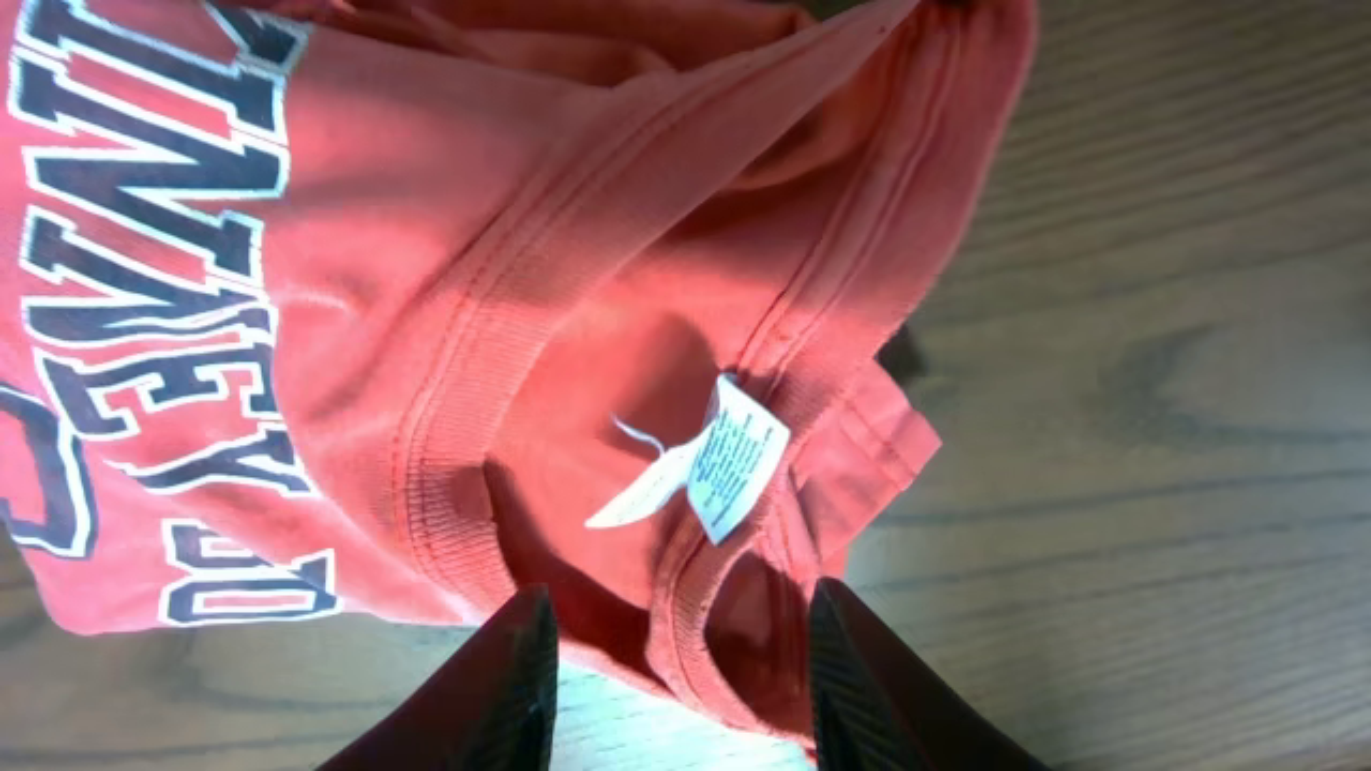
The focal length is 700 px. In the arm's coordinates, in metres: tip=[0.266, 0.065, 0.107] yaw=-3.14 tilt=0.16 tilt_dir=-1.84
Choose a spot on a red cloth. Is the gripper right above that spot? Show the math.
Red cloth: pixel (431, 245)
Going straight down, the gripper lands at: (669, 481)
Error right in the picture ≈ -0.041 m
Error up in the picture ≈ 0.050 m
Picture right, in the arm's axes = (cos(yaw), sin(yaw)) = (cos(-3.14), sin(-3.14)) = (-1.000, -0.002)
Picture up, in the arm's axes = (-sin(yaw), cos(yaw)) = (0.002, -1.000)
Move = error right · picture right + error up · picture up = -0.041 · (-1.000, -0.002) + 0.050 · (0.002, -1.000) = (0.041, -0.050) m
New position = tip + move = (0.266, 0.065) + (0.041, -0.050) = (0.307, 0.015) m
Length of the move = √(0.041² + (-0.050)²) = 0.065 m
Lined up (within 0.02 m)? 0.065 ≥ 0.02, so no
